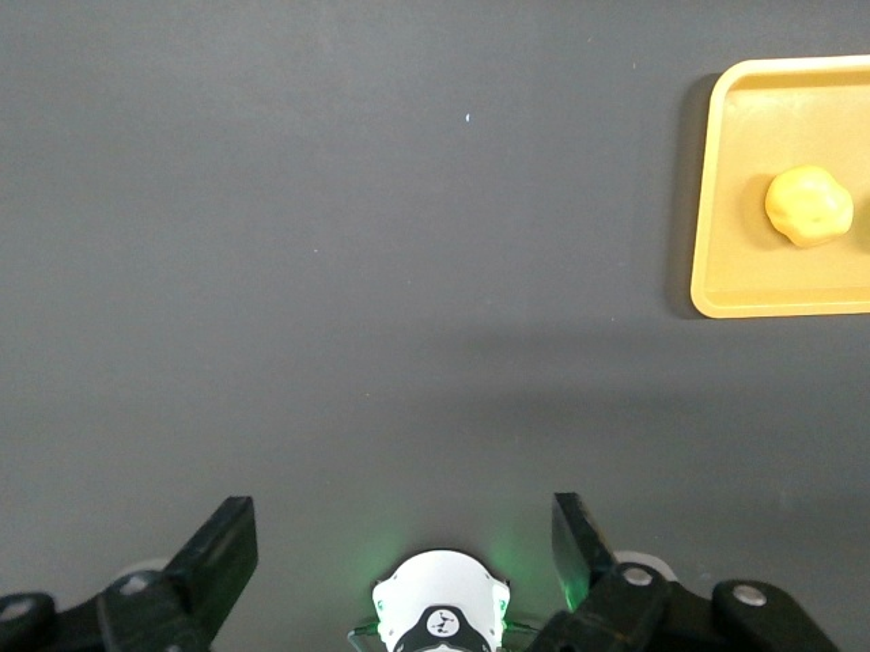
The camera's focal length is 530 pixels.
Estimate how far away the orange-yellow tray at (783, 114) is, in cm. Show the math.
True size ≈ 26.5 cm
Edge pixels: (780, 60), (780, 315)
Apparent size = 315 - 60 = 255 px
Depth = focal length · true size / apparent size = 530 · 26.5 / 255 = 55.1 cm
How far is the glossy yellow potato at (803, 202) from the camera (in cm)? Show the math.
True size ≈ 8.5 cm
Edge pixels: (777, 176), (837, 235)
Apparent size = √((837 - 777)² + (235 - 176)²) = 84 px
Depth = focal length · true size / apparent size = 530 · 8.5 / 84 = 53.6 cm
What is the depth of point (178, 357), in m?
0.623
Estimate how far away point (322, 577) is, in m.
0.714
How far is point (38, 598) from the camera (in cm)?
10.2
